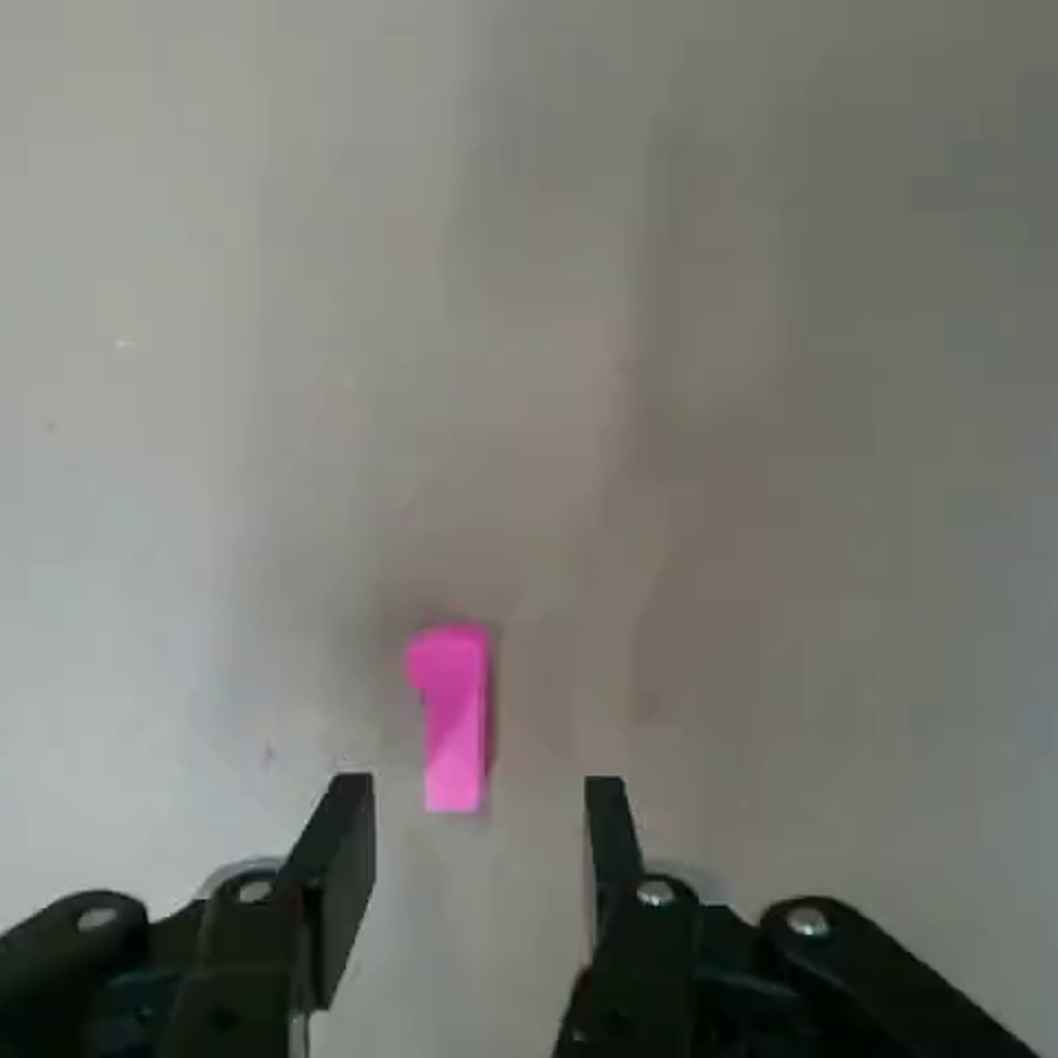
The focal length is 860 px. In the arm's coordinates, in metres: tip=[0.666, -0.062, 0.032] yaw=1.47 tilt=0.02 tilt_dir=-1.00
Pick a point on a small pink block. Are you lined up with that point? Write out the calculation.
Small pink block: at (446, 660)
Where the gripper would land: (491, 764)
Error right in the picture ≈ -0.008 m
Error up in the picture ≈ 0.023 m
Picture right, in the arm's axes = (cos(yaw), sin(yaw)) = (cos(1.47), sin(1.47)) = (0.101, 0.995)
Picture up, in the arm's axes = (-sin(yaw), cos(yaw)) = (-0.995, 0.101)
Move = error right × picture right + error up × picture up = -0.008 × (0.101, 0.995) + 0.023 × (-0.995, 0.101) = (-0.024, -0.006) m
Goal = tip + move = (0.666, -0.062) + (-0.024, -0.006) = (0.642, -0.068) m
Distance to move = √((-0.024)² + (-0.006)²) = 0.025 m
Lined up (within 0.02 m)? 0.025 ≥ 0.02, so no
